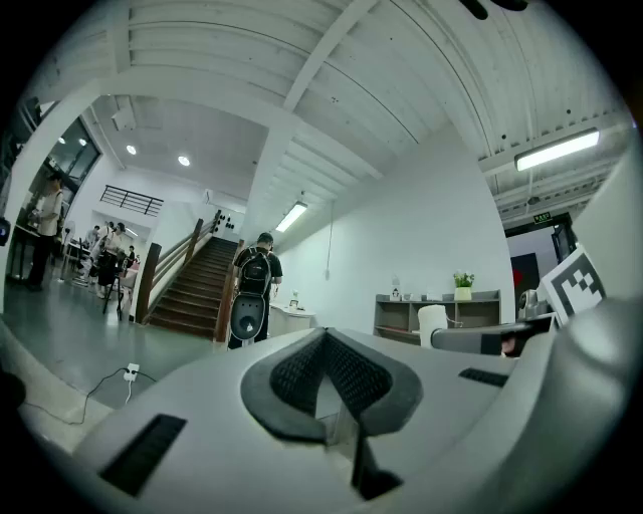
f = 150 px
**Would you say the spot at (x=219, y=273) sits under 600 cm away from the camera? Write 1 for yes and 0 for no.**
1

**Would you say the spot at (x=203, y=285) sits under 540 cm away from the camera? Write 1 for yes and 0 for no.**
1

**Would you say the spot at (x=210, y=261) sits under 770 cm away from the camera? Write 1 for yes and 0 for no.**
1

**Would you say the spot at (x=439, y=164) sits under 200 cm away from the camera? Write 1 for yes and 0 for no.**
1

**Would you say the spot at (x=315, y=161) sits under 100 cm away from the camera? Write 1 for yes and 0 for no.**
0

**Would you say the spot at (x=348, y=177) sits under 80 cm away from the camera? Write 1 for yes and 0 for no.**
0

